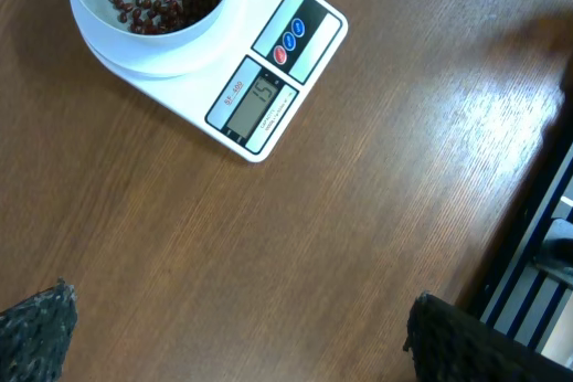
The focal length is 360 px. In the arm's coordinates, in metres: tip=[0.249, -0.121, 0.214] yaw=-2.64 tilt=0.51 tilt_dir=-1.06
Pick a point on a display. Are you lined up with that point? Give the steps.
Display: at (263, 91)
Going straight down, the gripper lands at: (249, 236)
Offset right in the image ≈ 0.012 m
Offset up in the image ≈ 0.126 m
Image right, in the arm's axes = (cos(yaw), sin(yaw)) = (cos(-2.64), sin(-2.64)) = (-0.877, -0.481)
Image up, in the arm's axes = (-sin(yaw), cos(yaw)) = (0.481, -0.877)
Move = offset right * image right + offset up * image up = 0.012 * (-0.877, -0.481) + 0.126 * (0.481, -0.877) = (0.050, -0.116) m
Target = tip + move = (0.249, -0.121) + (0.050, -0.116) = (0.299, -0.237) m
Length of the move = sqrt(0.050^2 + (-0.116)^2) = 0.126 m
Lined up (within 0.02 m)? 0.126 >= 0.02, so no
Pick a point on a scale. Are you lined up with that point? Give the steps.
Scale: at (233, 78)
Going straight down, the gripper lands at: (249, 236)
Offset right in the image ≈ -0.014 m
Offset up in the image ≈ 0.134 m
Image right, in the arm's axes = (cos(yaw), sin(yaw)) = (cos(-2.64), sin(-2.64)) = (-0.877, -0.481)
Image up, in the arm's axes = (-sin(yaw), cos(yaw)) = (0.481, -0.877)
Move = offset right * image right + offset up * image up = -0.014 * (-0.877, -0.481) + 0.134 * (0.481, -0.877) = (0.077, -0.111) m
Target = tip + move = (0.249, -0.121) + (0.077, -0.111) = (0.326, -0.232) m
Length of the move = sqrt(0.077^2 + (-0.111)^2) = 0.135 m
Lined up (within 0.02 m)? 0.135 >= 0.02, so no
